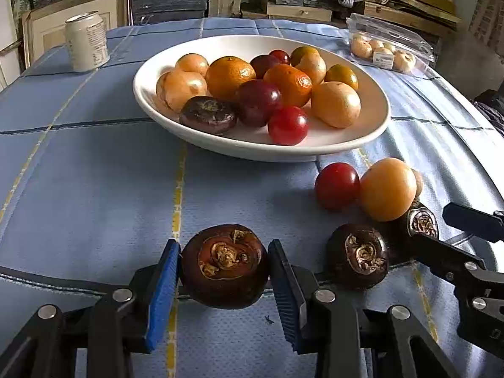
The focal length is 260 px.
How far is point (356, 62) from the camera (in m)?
0.375
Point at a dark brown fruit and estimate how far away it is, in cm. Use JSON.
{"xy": [224, 274], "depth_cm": 10.5}
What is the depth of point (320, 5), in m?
1.045
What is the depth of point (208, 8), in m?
1.107
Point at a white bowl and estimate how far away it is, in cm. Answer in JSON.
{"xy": [265, 150], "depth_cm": 15.7}
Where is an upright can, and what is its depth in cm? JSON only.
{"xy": [87, 39], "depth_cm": 29.9}
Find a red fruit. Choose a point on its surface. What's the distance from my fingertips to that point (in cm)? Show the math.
Where the fingertips would meet: pixel (224, 248), depth ≈ 13.1 cm
Red fruit: pixel (337, 184), depth ≈ 15.5 cm
Forward = object depth - fingertip depth = 15.5 - 13.1 = 2.4 cm
Right of the fingertips ≈ 7.1 cm
Down from the fingertips ≈ -3.2 cm
Straight-line distance = √(forward² + right² + down²) = √(2.4² + 7.1² + (-3.2)²) = 8.1 cm
